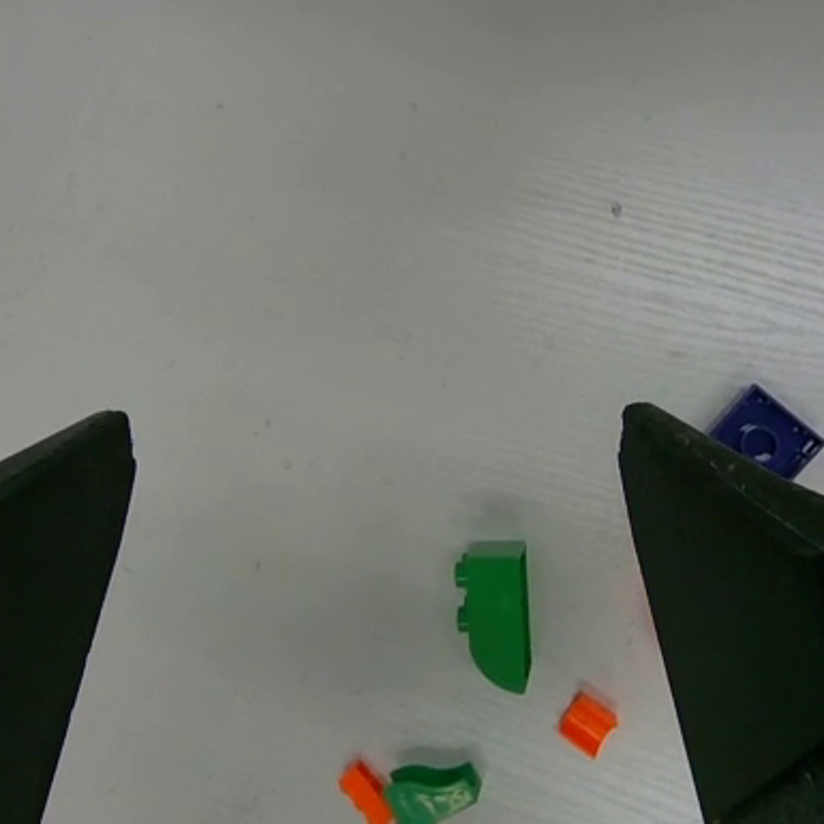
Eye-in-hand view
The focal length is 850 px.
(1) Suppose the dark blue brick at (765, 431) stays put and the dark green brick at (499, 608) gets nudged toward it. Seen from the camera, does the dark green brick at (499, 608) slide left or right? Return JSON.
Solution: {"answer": "right"}
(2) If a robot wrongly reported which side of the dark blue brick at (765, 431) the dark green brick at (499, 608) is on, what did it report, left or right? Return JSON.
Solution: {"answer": "right"}
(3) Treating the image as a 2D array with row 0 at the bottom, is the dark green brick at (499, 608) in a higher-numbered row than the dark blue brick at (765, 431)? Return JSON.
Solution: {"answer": "no"}
